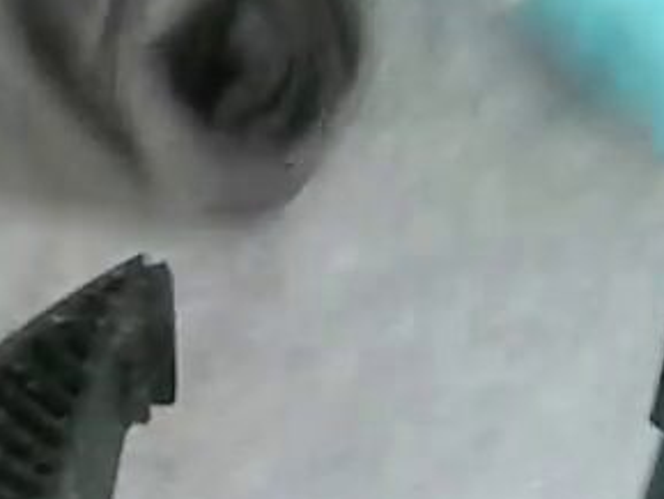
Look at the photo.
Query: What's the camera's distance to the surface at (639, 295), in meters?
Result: Maybe 0.289 meters.
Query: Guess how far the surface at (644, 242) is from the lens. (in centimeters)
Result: I'd estimate 28.2 centimeters.
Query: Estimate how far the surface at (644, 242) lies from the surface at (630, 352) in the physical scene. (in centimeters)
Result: roughly 3.3 centimeters
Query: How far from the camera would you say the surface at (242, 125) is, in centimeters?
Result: Somewhere near 22.7 centimeters.
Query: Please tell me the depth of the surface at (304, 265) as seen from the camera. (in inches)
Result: It's roughly 9.8 inches from the lens.
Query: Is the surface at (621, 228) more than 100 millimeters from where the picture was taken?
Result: yes
